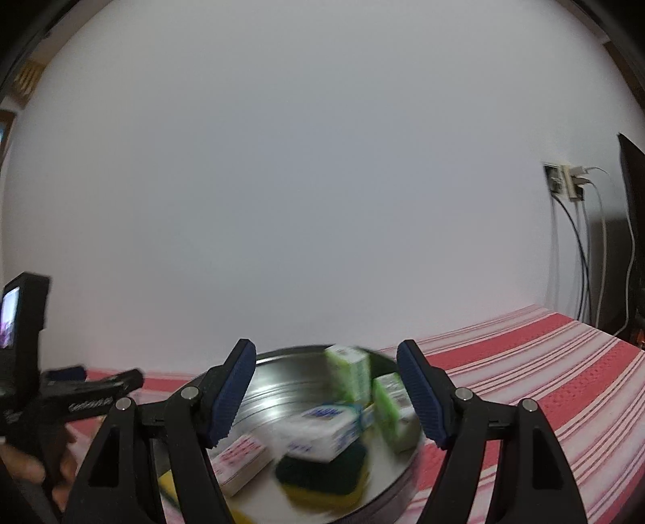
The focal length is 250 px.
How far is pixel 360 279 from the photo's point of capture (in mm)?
375

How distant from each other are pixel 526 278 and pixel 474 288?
6.10 inches

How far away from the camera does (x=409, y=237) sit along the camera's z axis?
1.162ft

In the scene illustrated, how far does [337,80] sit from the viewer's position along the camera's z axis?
0.981ft

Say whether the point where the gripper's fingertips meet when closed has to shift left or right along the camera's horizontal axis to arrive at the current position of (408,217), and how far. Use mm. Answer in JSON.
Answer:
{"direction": "right", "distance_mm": 127}

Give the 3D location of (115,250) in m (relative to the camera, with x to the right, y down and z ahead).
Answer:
(-0.417, -0.044, 0.366)

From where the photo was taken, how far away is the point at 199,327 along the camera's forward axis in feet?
1.322

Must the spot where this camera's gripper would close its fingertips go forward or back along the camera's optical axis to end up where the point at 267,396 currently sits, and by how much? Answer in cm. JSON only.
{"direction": "forward", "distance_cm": 15.8}

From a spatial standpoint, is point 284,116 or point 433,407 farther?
point 284,116

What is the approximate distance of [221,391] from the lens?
0.251 ft

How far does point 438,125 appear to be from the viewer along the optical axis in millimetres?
318

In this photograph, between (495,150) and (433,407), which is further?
(495,150)

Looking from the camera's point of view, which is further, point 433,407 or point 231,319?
point 231,319

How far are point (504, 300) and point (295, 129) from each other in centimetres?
48.8

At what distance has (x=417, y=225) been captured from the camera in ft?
1.153

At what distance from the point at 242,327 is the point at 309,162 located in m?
0.288

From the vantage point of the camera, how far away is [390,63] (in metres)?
0.286

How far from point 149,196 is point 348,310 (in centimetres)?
40.2

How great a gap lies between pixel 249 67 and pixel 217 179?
0.679 feet

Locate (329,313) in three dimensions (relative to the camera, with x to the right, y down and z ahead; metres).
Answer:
(0.010, 0.066, 0.394)

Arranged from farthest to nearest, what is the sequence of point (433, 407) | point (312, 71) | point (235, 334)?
point (235, 334) > point (312, 71) > point (433, 407)

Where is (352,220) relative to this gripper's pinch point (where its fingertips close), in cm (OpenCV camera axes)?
(4.1, -11.0, 21.8)

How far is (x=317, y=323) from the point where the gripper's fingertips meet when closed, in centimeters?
27.3

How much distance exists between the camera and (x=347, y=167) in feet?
1.112

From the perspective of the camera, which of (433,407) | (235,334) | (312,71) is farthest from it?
(235,334)

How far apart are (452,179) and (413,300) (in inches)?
8.25

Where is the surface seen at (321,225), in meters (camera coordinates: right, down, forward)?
(-0.002, -0.067, 0.349)
